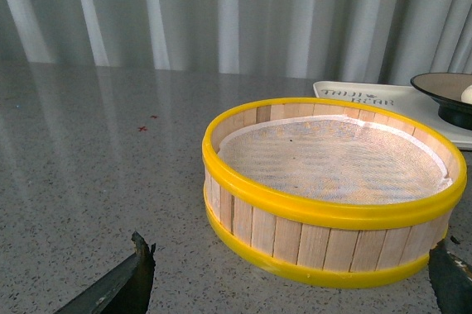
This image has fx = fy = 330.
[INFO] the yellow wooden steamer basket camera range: 8.3 inches
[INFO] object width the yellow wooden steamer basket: 6.9 inches
